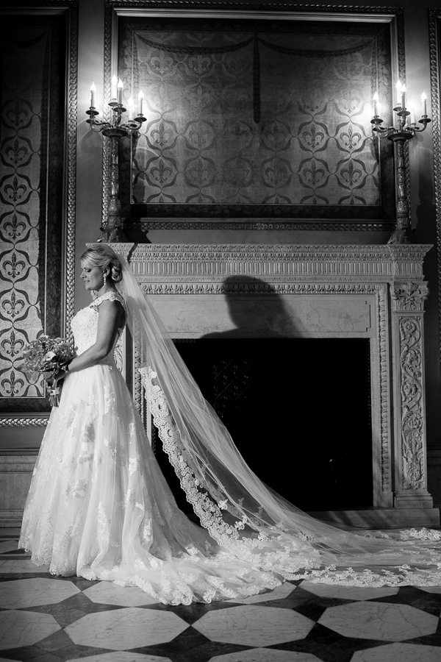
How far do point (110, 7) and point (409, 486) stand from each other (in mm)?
4321

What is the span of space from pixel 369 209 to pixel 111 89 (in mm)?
2220

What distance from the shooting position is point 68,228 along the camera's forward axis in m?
4.77

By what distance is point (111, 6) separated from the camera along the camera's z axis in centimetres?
490

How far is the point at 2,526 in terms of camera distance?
4.48 m

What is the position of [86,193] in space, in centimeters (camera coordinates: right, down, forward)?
(-103, -106, 479)

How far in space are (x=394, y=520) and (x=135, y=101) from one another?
12.1 feet

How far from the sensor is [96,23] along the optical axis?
4898 mm

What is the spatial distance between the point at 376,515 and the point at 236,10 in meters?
3.99

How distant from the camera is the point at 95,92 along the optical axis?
4.80 m

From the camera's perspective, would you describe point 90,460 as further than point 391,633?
Yes

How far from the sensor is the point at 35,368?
3365 millimetres

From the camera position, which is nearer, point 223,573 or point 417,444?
point 223,573

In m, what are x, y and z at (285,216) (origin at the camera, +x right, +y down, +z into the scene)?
(0.51, -0.89, 4.86)

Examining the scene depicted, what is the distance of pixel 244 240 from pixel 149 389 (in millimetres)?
1846

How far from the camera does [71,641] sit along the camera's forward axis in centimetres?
223

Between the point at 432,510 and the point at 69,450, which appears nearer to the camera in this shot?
the point at 69,450

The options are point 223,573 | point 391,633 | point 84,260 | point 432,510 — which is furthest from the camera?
point 432,510

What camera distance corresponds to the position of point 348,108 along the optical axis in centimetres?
498

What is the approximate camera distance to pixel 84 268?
135 inches

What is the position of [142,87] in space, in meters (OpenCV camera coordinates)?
(-0.61, -1.91, 4.88)

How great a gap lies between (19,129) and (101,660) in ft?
13.3

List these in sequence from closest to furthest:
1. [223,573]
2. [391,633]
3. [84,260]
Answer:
1. [391,633]
2. [223,573]
3. [84,260]
